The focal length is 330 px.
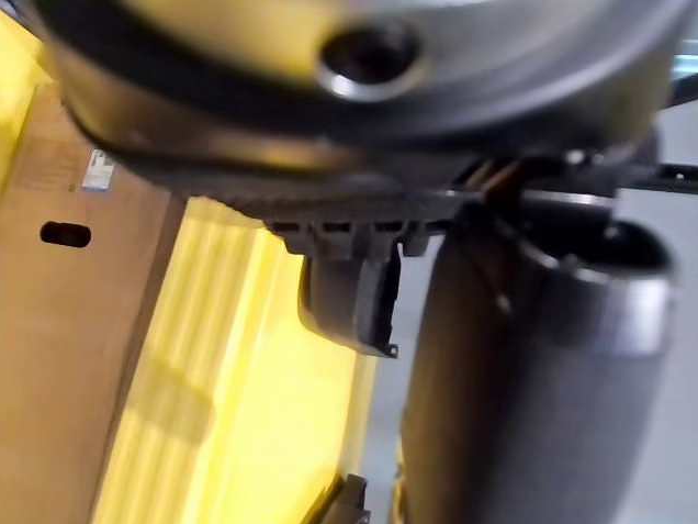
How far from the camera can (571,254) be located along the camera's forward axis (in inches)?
2.15

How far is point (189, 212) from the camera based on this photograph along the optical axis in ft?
0.52

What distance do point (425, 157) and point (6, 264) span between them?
0.64 m

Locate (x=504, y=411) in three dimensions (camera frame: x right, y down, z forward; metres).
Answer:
(0.024, 0.023, 0.049)

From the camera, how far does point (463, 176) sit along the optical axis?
5.3 cm

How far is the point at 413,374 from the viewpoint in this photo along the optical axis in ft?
0.24

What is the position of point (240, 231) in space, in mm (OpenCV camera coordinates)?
(-49, -14, 154)

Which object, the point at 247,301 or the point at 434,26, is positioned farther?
the point at 247,301

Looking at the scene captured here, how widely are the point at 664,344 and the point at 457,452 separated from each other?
36 millimetres

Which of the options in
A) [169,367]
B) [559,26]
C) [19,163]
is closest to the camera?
[559,26]

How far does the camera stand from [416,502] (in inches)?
2.71

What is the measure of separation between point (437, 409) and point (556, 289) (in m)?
0.03

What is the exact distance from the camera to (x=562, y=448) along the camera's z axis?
0.04m

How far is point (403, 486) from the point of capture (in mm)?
76

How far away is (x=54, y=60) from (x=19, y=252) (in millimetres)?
584

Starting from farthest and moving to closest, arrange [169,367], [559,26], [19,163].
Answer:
1. [19,163]
2. [169,367]
3. [559,26]

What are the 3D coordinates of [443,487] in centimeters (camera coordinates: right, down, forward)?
(1.8, 4.3, 6.0)

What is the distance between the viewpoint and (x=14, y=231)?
0.47 metres

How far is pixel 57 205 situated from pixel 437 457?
0.57 metres

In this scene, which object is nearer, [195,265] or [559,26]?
[559,26]

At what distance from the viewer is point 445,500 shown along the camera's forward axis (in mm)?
59

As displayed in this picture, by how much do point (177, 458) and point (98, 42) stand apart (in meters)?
0.16
